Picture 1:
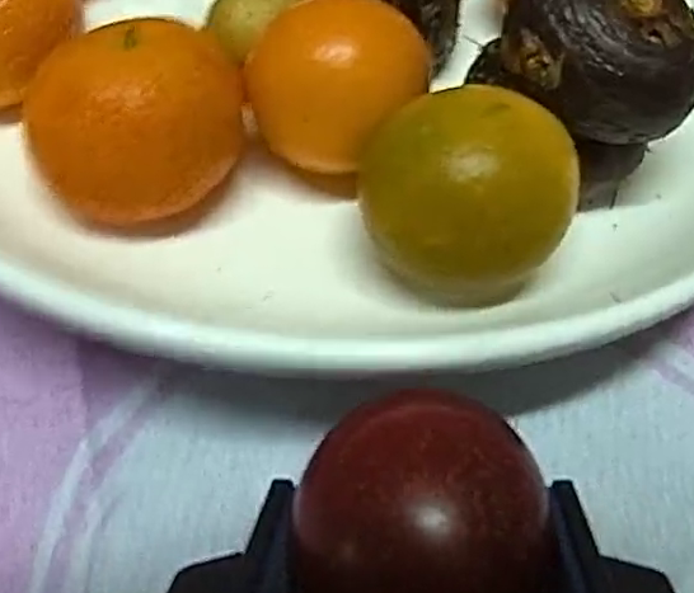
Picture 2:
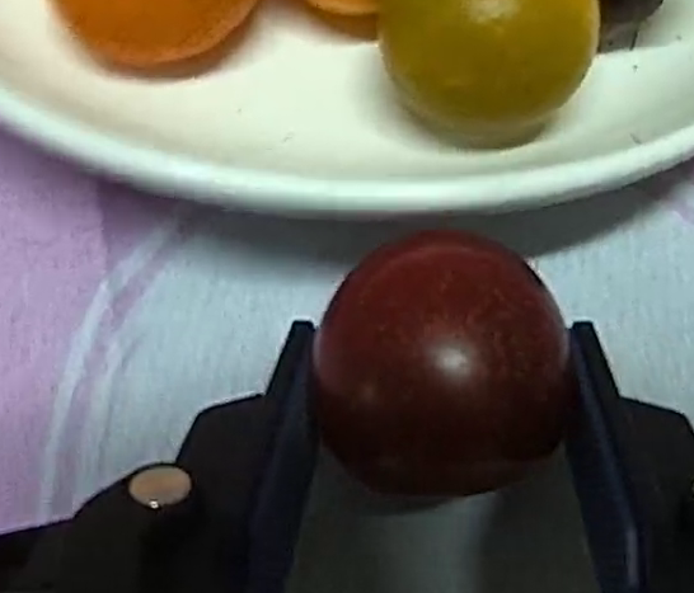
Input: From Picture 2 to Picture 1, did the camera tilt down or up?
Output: Up.
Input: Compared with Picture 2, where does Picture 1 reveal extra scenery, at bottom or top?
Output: Top.
